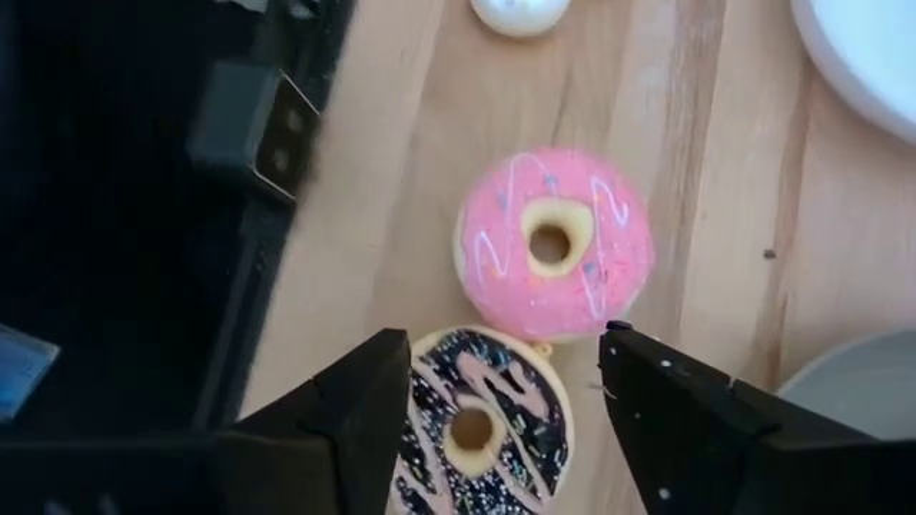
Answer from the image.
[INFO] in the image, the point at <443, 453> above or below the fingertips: below
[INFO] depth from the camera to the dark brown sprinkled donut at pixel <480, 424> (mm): 176
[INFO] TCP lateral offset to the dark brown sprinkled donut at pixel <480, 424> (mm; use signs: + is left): +3
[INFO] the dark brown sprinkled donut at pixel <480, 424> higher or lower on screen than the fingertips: lower
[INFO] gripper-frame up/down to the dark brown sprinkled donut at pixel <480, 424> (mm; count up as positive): -65
